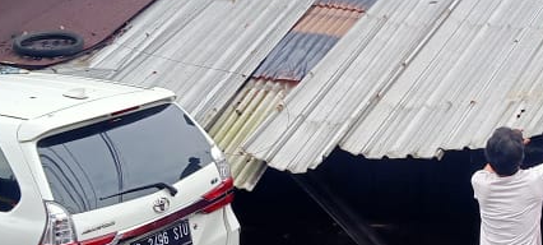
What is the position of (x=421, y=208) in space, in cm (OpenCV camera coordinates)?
(140, 81, 824)

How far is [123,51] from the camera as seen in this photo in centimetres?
830

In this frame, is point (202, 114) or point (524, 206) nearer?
point (524, 206)

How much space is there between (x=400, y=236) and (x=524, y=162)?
1.43 m

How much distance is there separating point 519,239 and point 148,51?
4535 millimetres

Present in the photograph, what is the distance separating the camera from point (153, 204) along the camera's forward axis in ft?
16.8

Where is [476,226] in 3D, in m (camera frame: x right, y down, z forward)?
(1.84, 0.94, 7.88)

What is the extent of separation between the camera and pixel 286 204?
859 cm

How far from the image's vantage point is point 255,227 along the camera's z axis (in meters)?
8.16

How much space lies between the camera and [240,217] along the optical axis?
8.36m

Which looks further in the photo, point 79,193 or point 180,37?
point 180,37

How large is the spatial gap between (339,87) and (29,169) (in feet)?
9.13

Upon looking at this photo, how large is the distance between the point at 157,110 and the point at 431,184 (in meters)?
3.42

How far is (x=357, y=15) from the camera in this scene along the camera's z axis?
316 inches

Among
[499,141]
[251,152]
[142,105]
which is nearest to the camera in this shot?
[499,141]

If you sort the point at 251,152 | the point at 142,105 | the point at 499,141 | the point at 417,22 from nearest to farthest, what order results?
1. the point at 499,141
2. the point at 142,105
3. the point at 251,152
4. the point at 417,22

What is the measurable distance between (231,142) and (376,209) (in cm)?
210

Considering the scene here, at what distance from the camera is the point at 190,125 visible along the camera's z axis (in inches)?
228

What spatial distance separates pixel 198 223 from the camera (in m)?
5.46

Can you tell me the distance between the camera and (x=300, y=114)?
22.2 feet

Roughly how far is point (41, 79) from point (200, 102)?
1.47 m

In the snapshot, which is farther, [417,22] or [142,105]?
[417,22]

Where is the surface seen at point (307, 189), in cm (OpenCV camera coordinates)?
(27, 50, 662)
